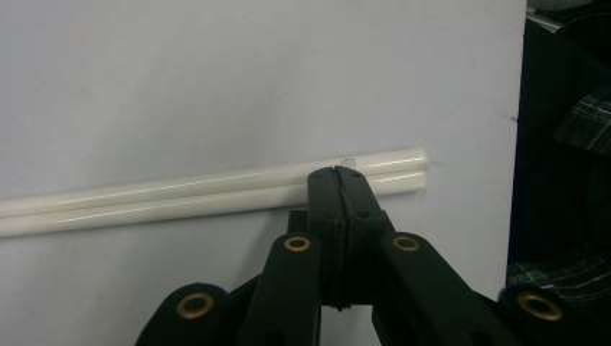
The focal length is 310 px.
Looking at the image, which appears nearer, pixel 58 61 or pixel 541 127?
pixel 58 61

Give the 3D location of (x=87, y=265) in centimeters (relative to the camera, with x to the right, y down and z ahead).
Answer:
(-7.0, 3.0, 10.0)

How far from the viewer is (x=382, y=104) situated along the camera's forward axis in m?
0.132

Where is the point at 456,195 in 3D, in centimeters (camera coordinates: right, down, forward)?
(5.7, 0.8, 11.9)

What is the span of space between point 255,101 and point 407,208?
7.2 cm

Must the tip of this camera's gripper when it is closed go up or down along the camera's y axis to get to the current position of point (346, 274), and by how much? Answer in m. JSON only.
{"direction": "down", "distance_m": 0.017}

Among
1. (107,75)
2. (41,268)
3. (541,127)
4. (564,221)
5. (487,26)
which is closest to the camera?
(41,268)

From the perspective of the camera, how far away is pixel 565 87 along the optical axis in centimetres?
24.0

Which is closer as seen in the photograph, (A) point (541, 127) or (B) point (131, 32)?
(B) point (131, 32)

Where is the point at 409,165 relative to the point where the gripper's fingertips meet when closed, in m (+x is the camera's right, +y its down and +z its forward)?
(0.031, -0.011, 0.009)

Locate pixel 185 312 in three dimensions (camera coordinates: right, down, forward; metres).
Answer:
(-0.021, 0.024, 0.055)

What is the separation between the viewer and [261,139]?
121 mm

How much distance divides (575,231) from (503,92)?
139 millimetres

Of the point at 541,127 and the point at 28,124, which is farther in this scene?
the point at 541,127

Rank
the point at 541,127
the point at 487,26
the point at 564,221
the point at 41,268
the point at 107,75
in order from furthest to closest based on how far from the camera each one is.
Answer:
1. the point at 541,127
2. the point at 564,221
3. the point at 487,26
4. the point at 107,75
5. the point at 41,268

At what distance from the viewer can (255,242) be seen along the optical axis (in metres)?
0.107

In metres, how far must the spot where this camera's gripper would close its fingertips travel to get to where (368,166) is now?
0.018

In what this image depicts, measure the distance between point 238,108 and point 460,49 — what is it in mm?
107

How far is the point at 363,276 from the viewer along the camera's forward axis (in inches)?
3.00

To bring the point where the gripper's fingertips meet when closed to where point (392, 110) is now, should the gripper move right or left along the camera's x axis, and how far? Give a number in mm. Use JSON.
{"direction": "right", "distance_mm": 27}

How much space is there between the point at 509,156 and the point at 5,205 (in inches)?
7.32

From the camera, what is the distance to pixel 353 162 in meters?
0.120

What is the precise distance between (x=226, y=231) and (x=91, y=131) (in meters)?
0.065

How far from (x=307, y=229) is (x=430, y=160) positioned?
0.068 metres

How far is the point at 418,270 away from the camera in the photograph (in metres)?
0.061

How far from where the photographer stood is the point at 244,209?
0.360 ft

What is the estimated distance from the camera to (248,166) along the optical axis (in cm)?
11.7
